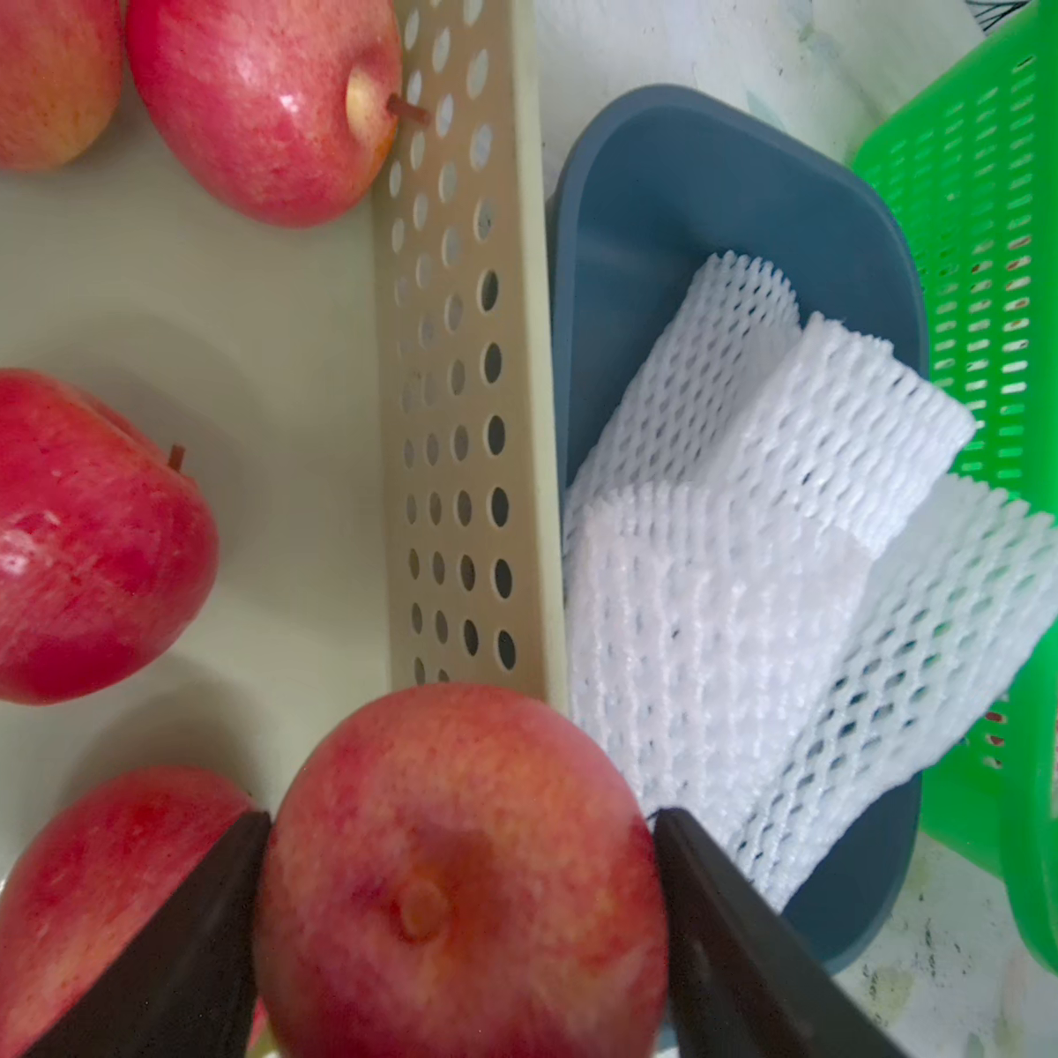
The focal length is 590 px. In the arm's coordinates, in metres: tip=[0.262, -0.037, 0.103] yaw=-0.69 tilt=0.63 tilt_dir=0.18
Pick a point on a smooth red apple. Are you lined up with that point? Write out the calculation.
Smooth red apple: pixel (32, 538)
Spot straight below the gripper: (470, 847)
Offset right in the image ≈ -0.065 m
Offset up in the image ≈ 0.047 m
Image right, in the arm's axes = (cos(yaw), sin(yaw)) = (cos(-0.69), sin(-0.69)) = (0.771, -0.637)
Image up, in the arm's axes = (-sin(yaw), cos(yaw)) = (0.637, 0.771)
Move = offset right × image right + offset up × image up = -0.065 × (0.771, -0.637) + 0.047 × (0.637, 0.771) = (-0.020, 0.078) m
Target = tip + move = (0.262, -0.037) + (-0.020, 0.078) = (0.242, 0.041) m
Length of the move = √((-0.020)² + 0.078²) = 0.081 m
Lined up (within 0.02 m)? 0.081 ≥ 0.02, so no
